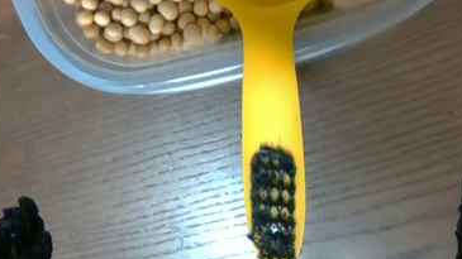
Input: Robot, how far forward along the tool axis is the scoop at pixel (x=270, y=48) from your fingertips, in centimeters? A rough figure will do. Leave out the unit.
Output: 6
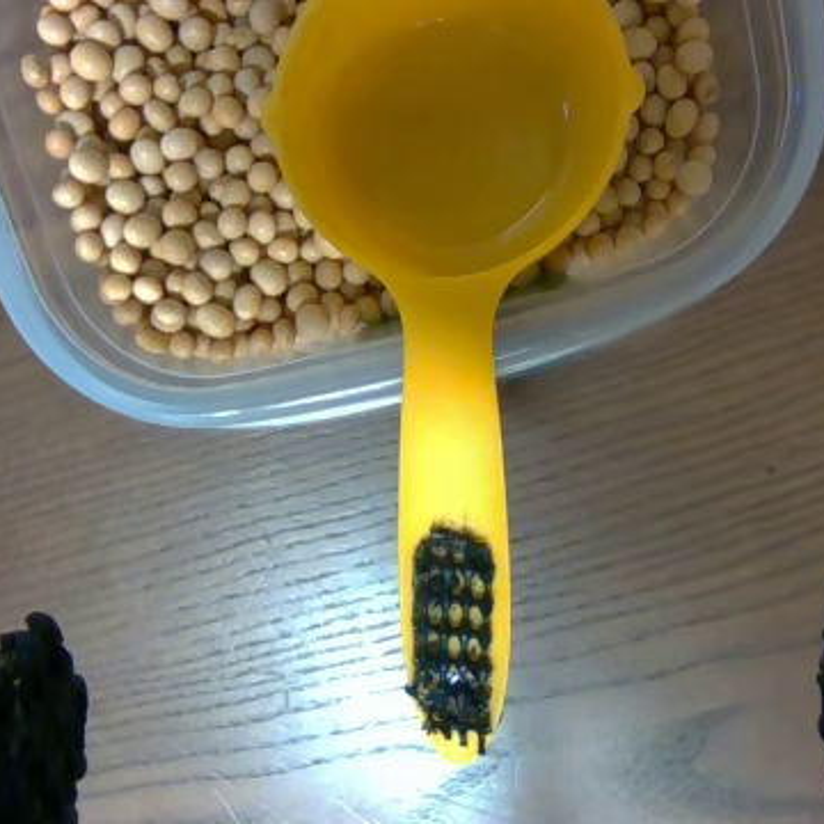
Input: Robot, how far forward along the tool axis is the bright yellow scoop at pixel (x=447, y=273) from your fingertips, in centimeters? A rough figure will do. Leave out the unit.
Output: 7
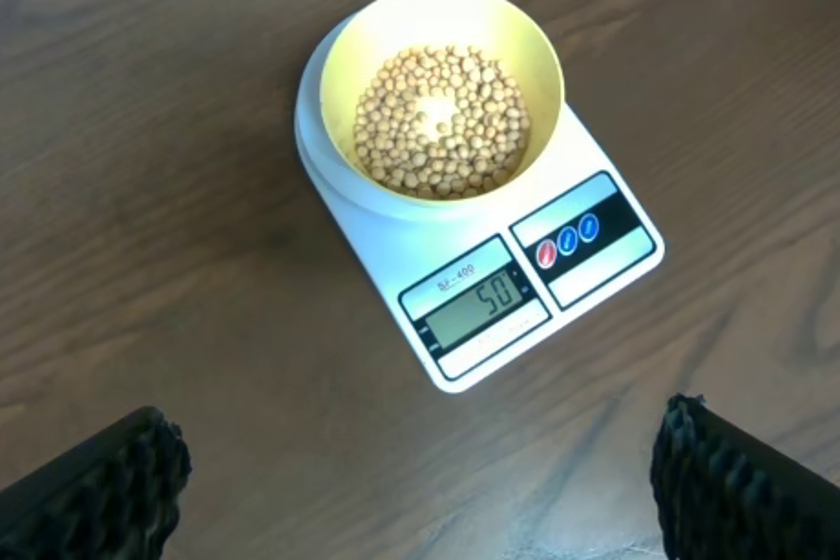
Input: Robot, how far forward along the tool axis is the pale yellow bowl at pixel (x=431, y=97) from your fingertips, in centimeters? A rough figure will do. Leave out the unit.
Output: 25
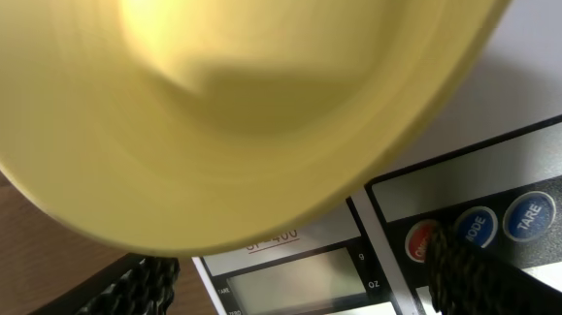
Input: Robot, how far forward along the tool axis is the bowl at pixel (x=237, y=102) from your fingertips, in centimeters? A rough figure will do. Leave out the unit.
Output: 2
